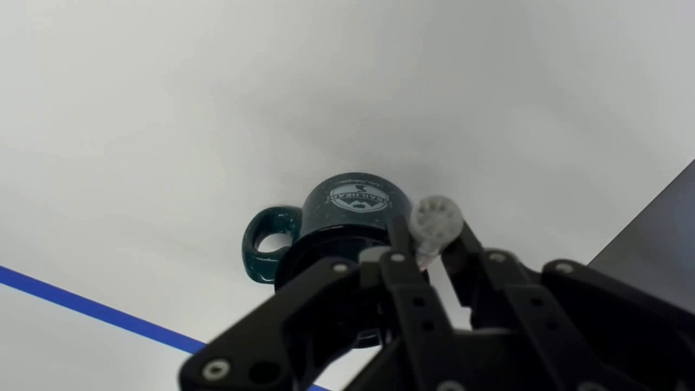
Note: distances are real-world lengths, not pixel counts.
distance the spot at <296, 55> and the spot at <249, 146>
3.1 inches
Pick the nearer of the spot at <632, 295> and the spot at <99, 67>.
The spot at <632, 295>
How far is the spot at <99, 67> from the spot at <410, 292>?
11.6 inches
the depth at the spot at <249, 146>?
12.3 inches
